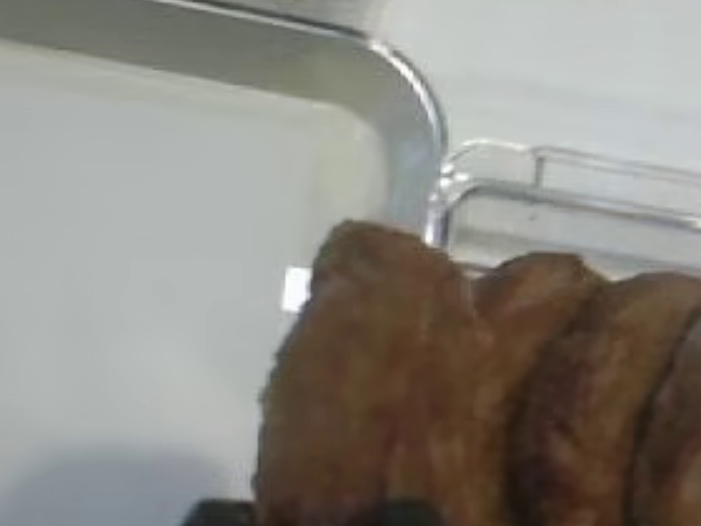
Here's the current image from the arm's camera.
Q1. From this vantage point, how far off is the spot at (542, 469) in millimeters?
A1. 227 mm

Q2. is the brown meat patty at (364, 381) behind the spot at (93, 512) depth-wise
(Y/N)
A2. N

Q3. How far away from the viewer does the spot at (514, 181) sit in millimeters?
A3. 265 mm

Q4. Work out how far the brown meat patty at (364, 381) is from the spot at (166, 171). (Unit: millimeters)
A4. 190 mm

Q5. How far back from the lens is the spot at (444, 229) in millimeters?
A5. 267 mm

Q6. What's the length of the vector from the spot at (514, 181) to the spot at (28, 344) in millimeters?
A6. 120 mm

